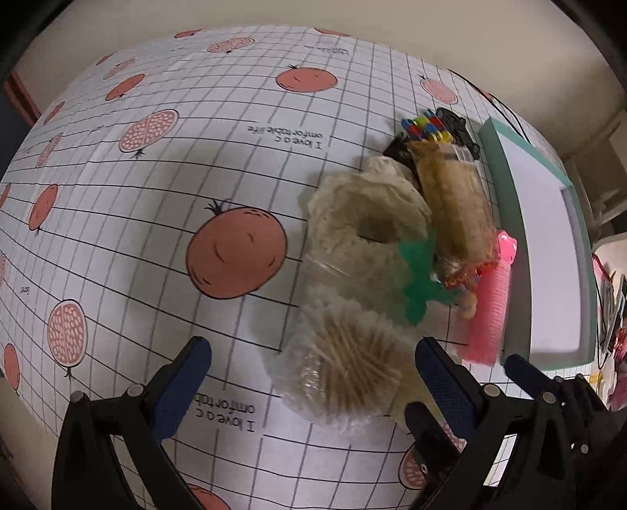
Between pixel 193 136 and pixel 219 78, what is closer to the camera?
pixel 193 136

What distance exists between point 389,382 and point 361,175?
0.394 feet

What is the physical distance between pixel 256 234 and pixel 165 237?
0.069 metres

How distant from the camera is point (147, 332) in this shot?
5.11 inches

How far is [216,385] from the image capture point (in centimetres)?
12.6

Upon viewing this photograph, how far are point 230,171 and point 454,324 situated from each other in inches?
8.19

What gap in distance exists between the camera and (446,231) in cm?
13.0

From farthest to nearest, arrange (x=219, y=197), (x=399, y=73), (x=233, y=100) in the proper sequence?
1. (x=399, y=73)
2. (x=233, y=100)
3. (x=219, y=197)

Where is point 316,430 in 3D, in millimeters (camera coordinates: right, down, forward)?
(2, 109, 123)

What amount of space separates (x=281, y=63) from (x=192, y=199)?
220 millimetres

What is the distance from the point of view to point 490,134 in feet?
0.686

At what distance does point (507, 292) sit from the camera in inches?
5.52

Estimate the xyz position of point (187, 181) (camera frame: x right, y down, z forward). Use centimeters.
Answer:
(-10.0, -5.9, 16.7)

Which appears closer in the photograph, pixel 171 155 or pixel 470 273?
pixel 470 273

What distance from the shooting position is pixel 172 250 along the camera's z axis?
0.490 ft

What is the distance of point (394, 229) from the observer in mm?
136

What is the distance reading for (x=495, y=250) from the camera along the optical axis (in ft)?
0.406

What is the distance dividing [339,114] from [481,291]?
0.654 ft

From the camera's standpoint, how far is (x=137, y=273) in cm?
14.1

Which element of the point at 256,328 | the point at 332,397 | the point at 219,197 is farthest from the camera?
the point at 219,197

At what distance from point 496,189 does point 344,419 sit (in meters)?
0.262

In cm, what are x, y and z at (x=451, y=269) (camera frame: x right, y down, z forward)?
(8.3, 0.8, 12.8)

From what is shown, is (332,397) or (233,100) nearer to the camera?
(332,397)
